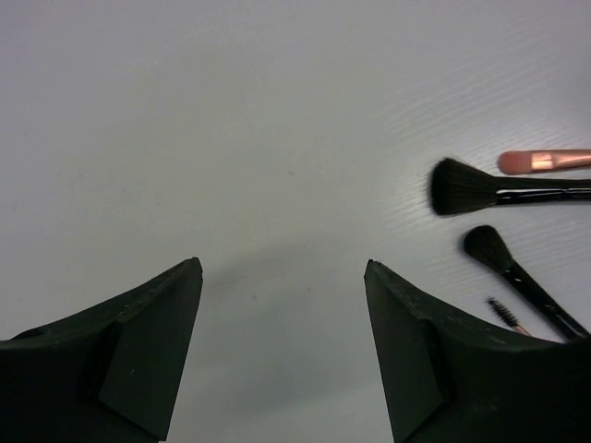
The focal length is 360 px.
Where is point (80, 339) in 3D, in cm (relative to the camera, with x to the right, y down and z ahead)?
(-4.2, 2.3, 6.9)

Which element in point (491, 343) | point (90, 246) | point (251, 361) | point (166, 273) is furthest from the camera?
point (90, 246)

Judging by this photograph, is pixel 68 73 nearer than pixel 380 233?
No

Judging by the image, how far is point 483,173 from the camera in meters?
0.23

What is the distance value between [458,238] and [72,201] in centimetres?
29.9

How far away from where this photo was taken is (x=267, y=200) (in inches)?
10.44

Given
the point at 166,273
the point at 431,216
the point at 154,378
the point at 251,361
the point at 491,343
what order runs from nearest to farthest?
the point at 491,343
the point at 154,378
the point at 166,273
the point at 431,216
the point at 251,361

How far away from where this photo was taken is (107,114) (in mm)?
291

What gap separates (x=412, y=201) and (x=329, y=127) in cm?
7.8

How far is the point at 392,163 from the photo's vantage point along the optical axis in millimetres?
250

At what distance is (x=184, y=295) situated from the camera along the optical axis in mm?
128

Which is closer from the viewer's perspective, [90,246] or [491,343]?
[491,343]

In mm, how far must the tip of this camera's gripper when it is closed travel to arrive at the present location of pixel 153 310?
60

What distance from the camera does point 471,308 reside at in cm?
23.8

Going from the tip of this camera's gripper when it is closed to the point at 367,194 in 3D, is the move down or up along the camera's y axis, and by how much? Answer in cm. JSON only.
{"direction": "up", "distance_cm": 3.8}

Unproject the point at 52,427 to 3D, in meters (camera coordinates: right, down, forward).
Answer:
(-0.044, 0.037, 0.064)

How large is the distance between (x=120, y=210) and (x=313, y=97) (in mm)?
175

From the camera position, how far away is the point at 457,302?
0.786 feet

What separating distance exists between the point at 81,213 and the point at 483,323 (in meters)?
0.30

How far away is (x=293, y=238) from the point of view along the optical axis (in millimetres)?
261

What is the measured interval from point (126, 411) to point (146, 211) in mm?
219

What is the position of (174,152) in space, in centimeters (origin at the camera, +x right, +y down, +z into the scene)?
(-9.6, -5.4, 27.9)

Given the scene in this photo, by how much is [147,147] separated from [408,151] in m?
0.20

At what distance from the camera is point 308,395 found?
10.08 inches

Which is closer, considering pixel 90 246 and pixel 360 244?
pixel 360 244

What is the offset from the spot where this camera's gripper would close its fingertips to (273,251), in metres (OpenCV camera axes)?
(-0.012, 0.003, 0.114)

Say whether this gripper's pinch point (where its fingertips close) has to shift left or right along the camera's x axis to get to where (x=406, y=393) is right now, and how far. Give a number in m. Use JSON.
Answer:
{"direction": "right", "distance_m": 0.035}
